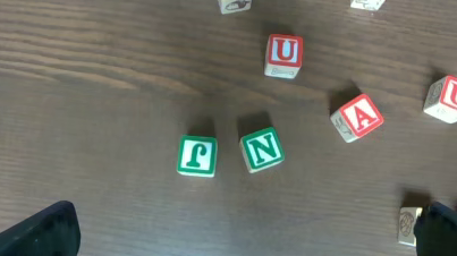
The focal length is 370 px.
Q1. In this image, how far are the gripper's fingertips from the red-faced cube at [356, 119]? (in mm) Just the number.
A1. 241

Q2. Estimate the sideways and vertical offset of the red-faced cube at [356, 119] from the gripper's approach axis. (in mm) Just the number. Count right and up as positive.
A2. 97, -87

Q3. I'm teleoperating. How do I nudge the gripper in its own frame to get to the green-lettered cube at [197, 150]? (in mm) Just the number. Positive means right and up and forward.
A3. -37, -102, 180

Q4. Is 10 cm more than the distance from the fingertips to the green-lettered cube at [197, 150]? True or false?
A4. false

